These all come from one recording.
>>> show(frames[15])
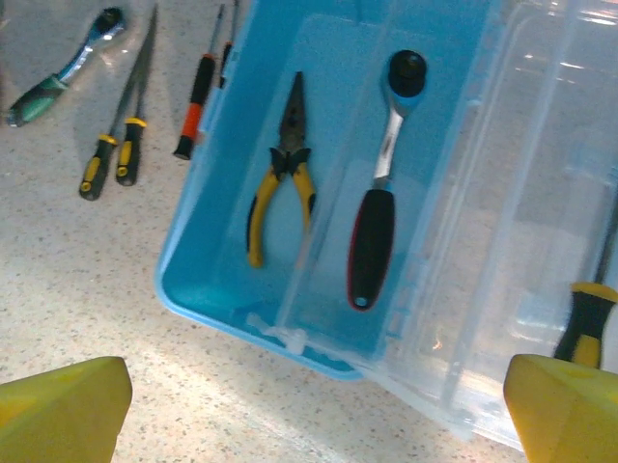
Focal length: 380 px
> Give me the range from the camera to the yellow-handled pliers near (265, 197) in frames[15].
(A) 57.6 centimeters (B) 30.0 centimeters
(B)
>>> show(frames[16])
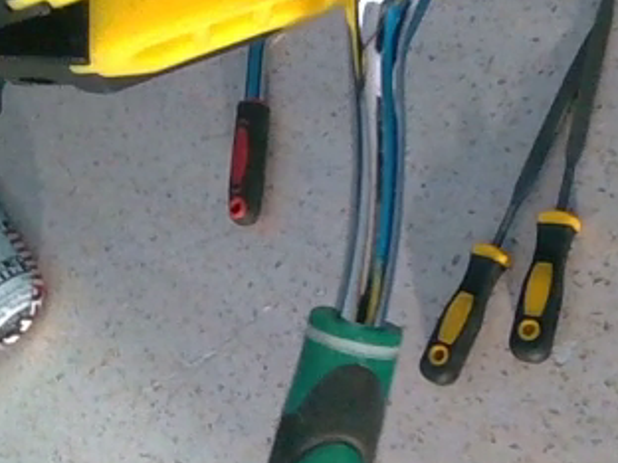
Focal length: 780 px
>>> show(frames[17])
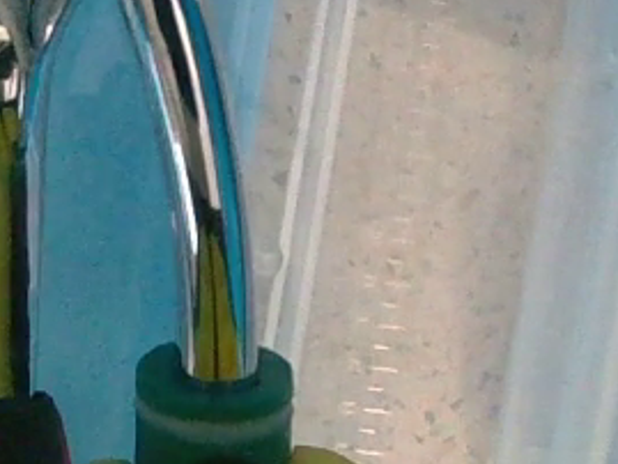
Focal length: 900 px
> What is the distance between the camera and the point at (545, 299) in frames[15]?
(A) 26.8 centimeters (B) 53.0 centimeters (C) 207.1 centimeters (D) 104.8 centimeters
(A)
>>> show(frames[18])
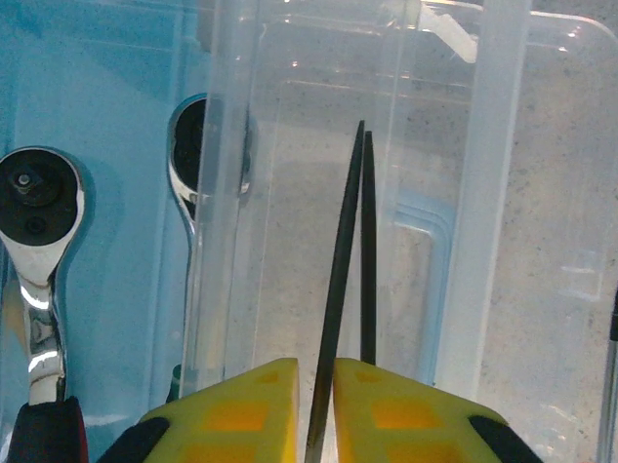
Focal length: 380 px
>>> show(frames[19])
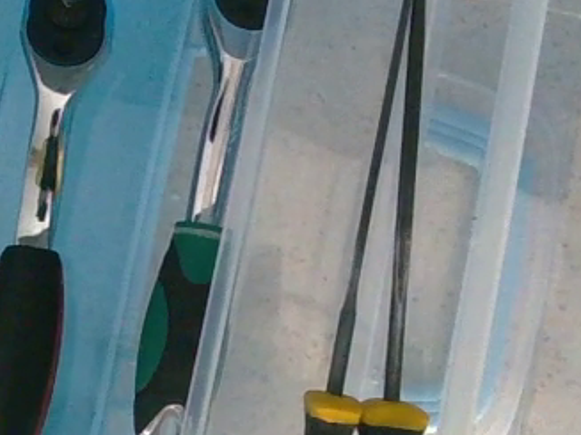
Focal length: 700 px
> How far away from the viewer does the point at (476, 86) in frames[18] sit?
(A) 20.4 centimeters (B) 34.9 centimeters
(A)
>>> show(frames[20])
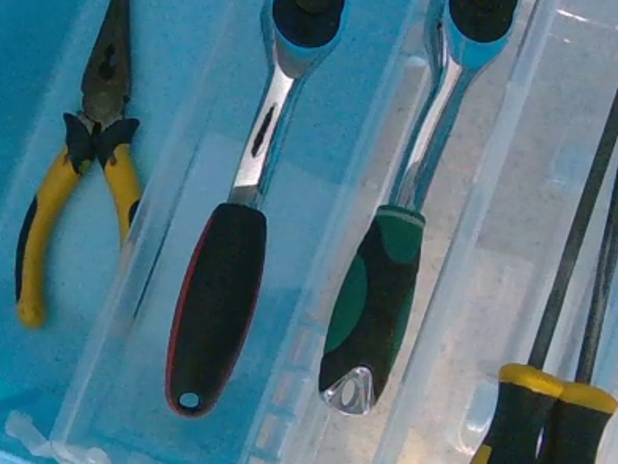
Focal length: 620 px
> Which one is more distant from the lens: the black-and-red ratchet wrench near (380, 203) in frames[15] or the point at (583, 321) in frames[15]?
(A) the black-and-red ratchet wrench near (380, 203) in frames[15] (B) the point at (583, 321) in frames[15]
(A)
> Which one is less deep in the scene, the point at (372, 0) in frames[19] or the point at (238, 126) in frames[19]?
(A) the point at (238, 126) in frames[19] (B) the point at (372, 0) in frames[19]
(A)
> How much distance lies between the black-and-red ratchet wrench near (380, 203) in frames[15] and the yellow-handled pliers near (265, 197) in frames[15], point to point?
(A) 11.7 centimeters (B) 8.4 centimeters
(A)
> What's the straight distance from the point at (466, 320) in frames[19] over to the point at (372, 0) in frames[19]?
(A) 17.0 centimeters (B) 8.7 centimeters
(A)
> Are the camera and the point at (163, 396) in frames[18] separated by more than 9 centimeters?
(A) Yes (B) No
(A)
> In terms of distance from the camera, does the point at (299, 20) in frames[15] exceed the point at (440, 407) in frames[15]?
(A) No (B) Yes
(B)
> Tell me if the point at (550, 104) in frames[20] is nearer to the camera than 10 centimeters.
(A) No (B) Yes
(A)
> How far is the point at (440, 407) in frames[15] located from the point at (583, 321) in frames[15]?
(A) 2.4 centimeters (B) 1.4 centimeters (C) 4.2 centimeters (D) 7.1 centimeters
(D)
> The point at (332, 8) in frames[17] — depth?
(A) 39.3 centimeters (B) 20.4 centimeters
(B)
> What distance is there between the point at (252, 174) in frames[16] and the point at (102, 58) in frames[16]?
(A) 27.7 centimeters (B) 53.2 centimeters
(A)
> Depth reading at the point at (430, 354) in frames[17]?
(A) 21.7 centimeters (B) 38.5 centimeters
(A)
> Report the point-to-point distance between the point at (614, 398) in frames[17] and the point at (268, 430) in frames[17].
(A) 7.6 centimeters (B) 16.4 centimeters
(B)
